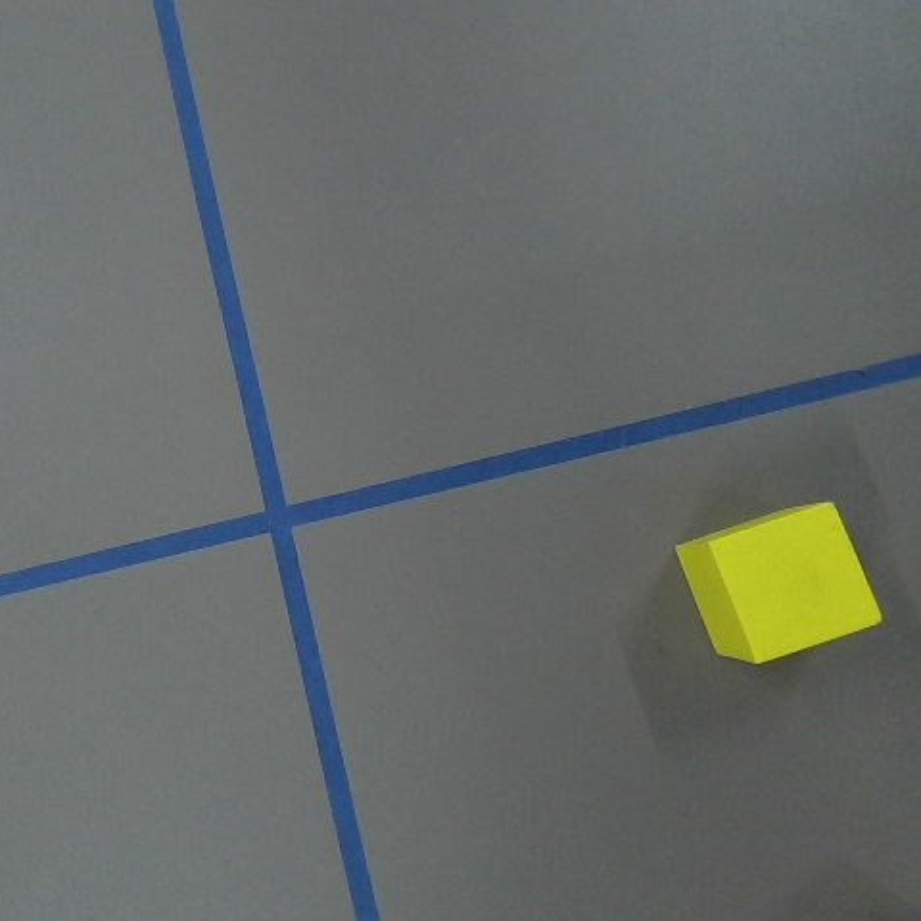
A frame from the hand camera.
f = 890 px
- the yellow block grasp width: 6.7 cm.
